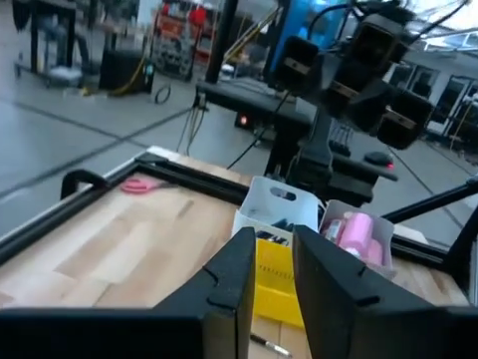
1. Is the yellow tray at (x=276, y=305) right of the gripper or left of it?
right
2. In the approach direction, what's the distance between the fingertips and the yellow tray in inches?
9.6 inches
